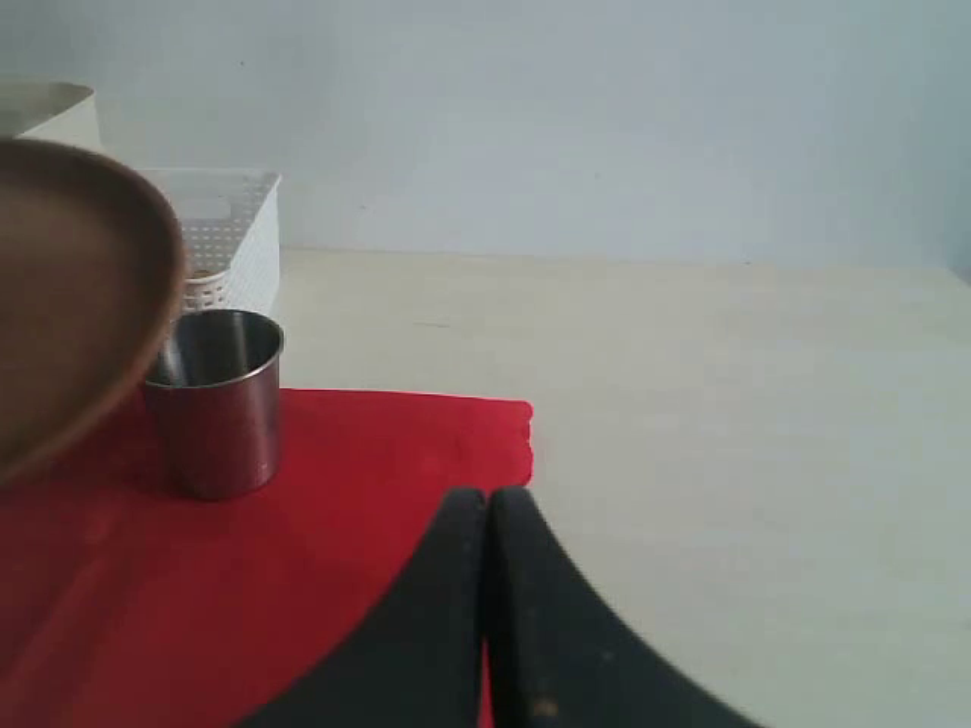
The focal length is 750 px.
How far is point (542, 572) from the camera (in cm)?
8.9
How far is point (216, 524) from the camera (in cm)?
37.5
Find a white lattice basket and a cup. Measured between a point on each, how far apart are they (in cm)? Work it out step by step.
White lattice basket: pixel (223, 208), depth ≈ 62.7 cm
Cup: pixel (237, 458), depth ≈ 38.6 cm
Offset across the image ≈ 19.1 cm
Depth offset = 62.7 - 38.6 = 24.1 cm
Straight-line distance = √(offset across the image² + depth offset²) = √(19.1² + 24.1²) = 30.8 cm
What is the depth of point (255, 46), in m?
0.608
